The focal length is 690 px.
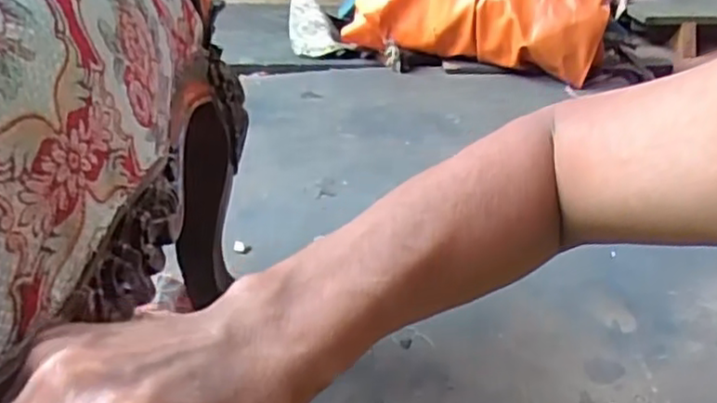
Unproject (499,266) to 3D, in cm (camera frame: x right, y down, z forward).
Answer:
(7.5, 3.5, 35.9)

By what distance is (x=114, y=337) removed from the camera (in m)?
0.249

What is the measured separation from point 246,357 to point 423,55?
4.186ft

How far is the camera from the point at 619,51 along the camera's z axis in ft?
4.845

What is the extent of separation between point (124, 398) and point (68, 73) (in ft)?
0.565

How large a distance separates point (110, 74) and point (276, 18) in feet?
5.597

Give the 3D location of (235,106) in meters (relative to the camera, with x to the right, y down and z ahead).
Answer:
(-0.117, -0.092, 0.689)

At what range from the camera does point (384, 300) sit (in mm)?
301

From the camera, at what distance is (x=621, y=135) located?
12.68 inches

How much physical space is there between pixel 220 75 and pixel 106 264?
1.081 feet

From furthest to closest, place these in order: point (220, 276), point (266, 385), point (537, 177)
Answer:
point (220, 276) > point (537, 177) > point (266, 385)

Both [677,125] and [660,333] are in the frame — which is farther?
[660,333]

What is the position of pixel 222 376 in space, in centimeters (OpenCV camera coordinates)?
(-4.7, 6.1, 24.6)

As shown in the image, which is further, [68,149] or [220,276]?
[220,276]

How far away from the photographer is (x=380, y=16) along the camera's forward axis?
1.448 m

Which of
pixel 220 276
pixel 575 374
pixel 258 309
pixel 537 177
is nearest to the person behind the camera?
pixel 258 309

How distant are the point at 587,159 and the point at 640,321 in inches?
19.20

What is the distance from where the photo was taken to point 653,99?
0.319 meters

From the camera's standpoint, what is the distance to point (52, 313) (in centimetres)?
31.2

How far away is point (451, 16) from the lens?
1414 millimetres

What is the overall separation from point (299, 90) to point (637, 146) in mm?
1156

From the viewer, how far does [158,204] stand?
1.402ft

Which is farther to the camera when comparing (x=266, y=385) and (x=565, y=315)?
(x=565, y=315)
